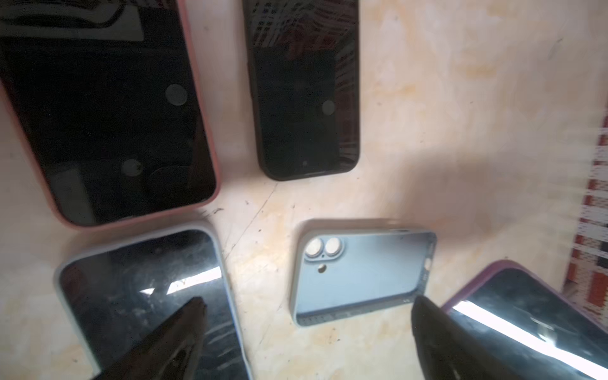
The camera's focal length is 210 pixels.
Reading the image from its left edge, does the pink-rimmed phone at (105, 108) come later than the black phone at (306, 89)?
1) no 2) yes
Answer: 1
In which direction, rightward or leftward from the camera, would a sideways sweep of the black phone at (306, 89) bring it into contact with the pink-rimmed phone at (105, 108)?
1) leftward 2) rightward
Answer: 1
